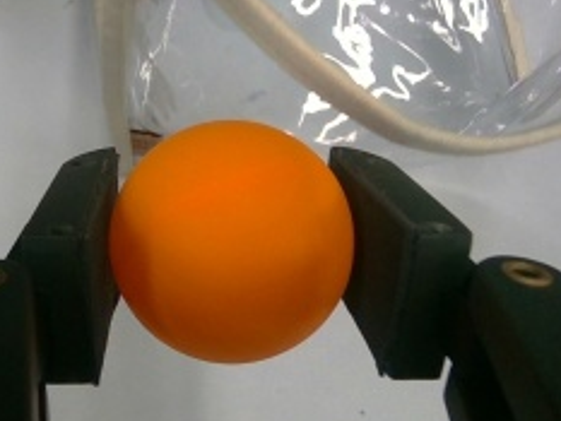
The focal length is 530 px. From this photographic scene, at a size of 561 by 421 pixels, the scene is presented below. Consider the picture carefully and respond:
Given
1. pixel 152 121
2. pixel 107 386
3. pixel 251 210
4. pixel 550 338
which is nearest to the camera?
pixel 550 338

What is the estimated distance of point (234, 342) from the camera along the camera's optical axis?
0.294 ft

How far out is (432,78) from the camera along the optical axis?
1.092 feet

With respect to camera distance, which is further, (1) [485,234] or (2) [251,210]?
(1) [485,234]

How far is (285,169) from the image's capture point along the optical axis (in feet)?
0.304

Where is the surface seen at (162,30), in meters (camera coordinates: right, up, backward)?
(-0.076, 0.117, -0.329)

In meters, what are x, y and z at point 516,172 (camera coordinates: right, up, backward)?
(0.133, 0.022, -0.328)

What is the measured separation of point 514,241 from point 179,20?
0.240 m

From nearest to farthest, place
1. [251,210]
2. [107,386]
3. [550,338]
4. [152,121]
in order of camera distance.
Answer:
[550,338] → [251,210] → [107,386] → [152,121]

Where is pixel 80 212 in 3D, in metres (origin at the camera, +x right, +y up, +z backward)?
(-0.031, 0.000, -0.079)

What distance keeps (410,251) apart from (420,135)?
2.7 cm

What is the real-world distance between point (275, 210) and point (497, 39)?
297 mm

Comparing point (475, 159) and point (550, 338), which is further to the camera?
point (475, 159)

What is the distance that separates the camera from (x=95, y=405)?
0.955 feet

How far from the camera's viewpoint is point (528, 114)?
1.088 feet

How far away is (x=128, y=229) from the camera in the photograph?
0.089 meters

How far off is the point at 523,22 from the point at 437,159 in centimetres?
9.7

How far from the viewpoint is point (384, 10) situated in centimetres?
33.7

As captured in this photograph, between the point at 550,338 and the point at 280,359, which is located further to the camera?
the point at 280,359

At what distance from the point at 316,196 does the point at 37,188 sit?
0.870 feet

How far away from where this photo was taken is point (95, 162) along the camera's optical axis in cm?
10.1

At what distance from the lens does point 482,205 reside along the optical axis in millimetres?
324
